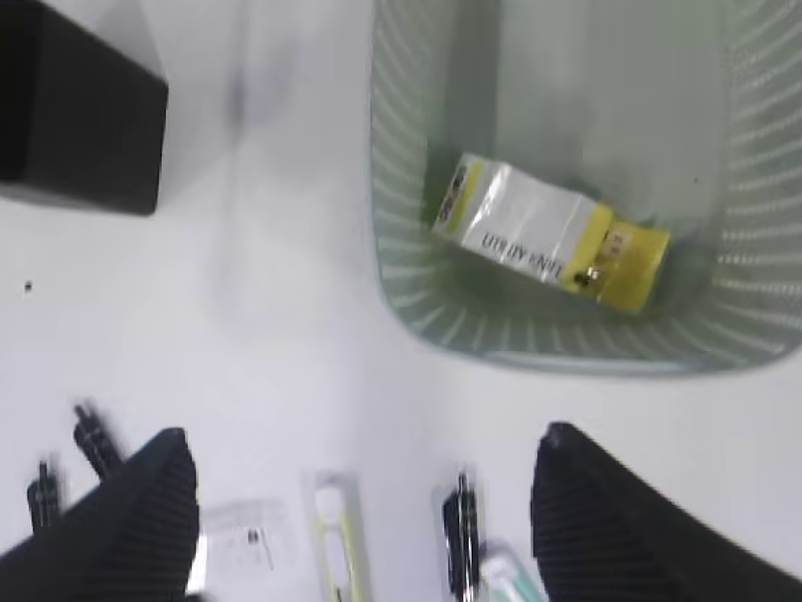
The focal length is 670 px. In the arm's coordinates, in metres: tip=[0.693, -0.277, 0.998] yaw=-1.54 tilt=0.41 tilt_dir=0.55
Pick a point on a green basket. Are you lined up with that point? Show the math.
Green basket: at (657, 109)
Where the gripper would land: (423, 350)
Gap right in the picture ≈ 0.094 m
Gap up in the picture ≈ 0.099 m
Picture right, in the arm's axes = (cos(yaw), sin(yaw)) = (cos(-1.54), sin(-1.54)) = (0.031, -1.000)
Picture up, in the arm's axes = (-sin(yaw), cos(yaw)) = (1.000, 0.031)
Move = gap right · picture right + gap up · picture up = 0.094 · (0.031, -1.000) + 0.099 · (1.000, 0.031) = (0.102, -0.091) m
Target = tip + move = (0.693, -0.277) + (0.102, -0.091) = (0.795, -0.368) m
Distance to move = √(0.102² + (-0.091)²) = 0.137 m
Lined up (within 0.02 m)? 0.137 ≥ 0.02, so no
